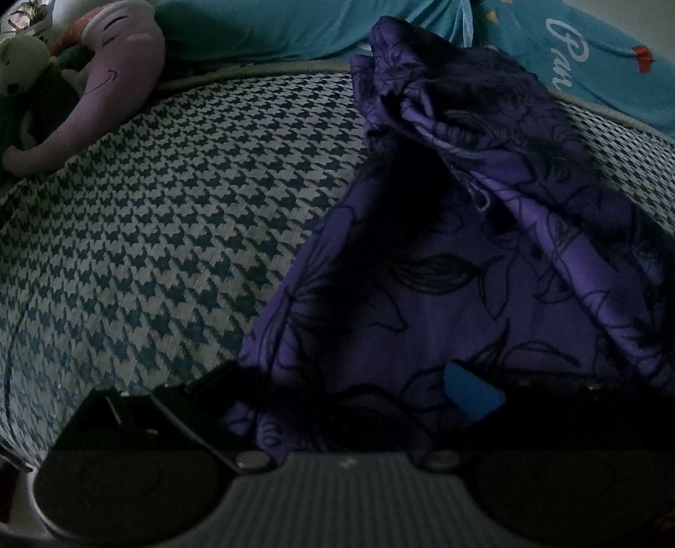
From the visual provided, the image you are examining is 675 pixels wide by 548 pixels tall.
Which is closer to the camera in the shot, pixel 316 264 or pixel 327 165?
pixel 316 264

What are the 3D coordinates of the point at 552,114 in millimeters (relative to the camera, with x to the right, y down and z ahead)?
(194, -150, 219)

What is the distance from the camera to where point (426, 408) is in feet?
0.425

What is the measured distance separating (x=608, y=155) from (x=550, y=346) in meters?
0.293

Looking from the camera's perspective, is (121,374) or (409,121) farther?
(409,121)

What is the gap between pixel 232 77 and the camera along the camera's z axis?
0.388 meters

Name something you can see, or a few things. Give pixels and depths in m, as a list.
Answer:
- purple cloth [470,260]: 0.179 m
- checked mat [146,217]: 0.231 m

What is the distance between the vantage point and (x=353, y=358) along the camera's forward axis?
0.470 feet

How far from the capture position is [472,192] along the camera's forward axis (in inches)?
8.12

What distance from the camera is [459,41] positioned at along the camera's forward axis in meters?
0.341

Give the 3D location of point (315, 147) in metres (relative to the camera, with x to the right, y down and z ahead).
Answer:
(-0.020, -0.111, 0.265)

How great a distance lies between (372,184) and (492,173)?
0.256 feet

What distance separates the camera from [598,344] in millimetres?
134

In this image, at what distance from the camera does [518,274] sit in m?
0.172

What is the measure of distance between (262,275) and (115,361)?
4.19 inches

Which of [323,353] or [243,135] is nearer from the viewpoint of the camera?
[323,353]

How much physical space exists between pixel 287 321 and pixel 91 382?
134 millimetres

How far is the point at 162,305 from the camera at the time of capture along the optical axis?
0.573 feet
